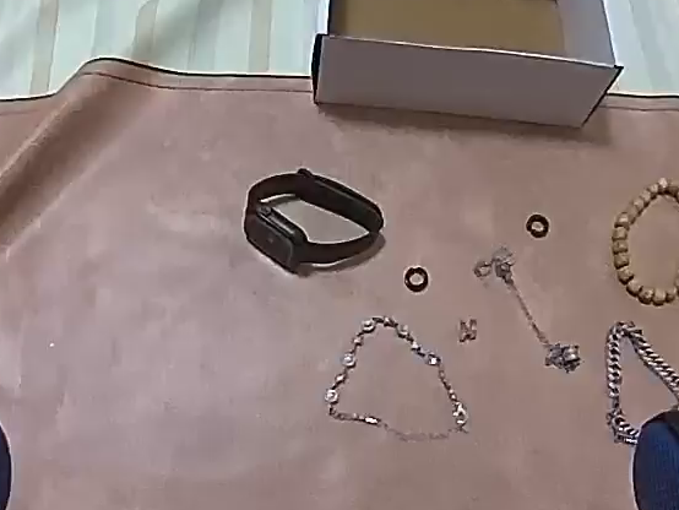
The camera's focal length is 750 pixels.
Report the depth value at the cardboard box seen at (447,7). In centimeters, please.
approximately 51.8 centimeters
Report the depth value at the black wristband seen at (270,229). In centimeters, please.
approximately 43.2 centimeters
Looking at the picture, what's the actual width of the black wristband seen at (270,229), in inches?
approximately 3.0 inches
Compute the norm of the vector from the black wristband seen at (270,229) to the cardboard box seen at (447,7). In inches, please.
approximately 8.4 inches
